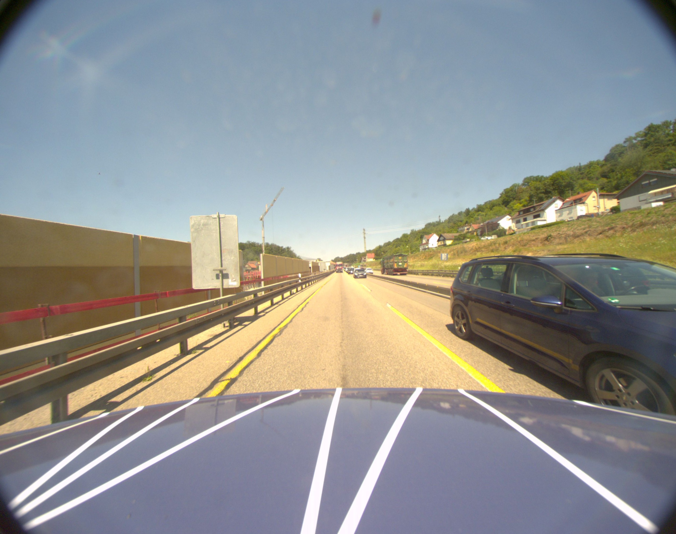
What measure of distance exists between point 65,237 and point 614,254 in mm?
42334

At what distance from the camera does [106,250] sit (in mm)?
8089

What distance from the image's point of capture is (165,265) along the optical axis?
1074cm

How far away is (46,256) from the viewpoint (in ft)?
21.2

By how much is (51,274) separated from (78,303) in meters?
1.08

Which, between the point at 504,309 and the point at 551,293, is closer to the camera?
the point at 504,309

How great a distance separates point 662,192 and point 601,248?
126 ft

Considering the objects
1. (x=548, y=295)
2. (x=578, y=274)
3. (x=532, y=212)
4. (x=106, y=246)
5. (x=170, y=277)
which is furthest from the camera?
(x=532, y=212)

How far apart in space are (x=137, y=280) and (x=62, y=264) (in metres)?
2.52

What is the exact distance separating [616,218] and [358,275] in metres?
46.1

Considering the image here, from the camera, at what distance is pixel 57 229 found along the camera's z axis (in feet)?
22.0

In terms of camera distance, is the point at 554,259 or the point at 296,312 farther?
the point at 554,259

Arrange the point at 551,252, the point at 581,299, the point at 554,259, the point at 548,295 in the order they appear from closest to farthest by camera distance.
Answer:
1. the point at 581,299
2. the point at 548,295
3. the point at 554,259
4. the point at 551,252

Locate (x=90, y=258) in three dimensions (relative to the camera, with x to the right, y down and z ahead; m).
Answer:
(-7.94, -0.36, 7.57)

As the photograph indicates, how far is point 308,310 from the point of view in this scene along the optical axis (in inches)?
376

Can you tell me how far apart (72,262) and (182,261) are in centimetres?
484

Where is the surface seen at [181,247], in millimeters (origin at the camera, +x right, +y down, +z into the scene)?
(-7909, -1100, 11913)

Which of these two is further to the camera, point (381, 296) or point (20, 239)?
point (381, 296)

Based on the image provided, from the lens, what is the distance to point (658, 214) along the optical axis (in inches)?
1350

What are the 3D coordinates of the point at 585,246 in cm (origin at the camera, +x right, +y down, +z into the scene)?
(3558, -332, 3436)

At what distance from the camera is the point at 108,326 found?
8.01 metres

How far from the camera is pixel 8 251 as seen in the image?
5.70 m

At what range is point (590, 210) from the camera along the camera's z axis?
209ft
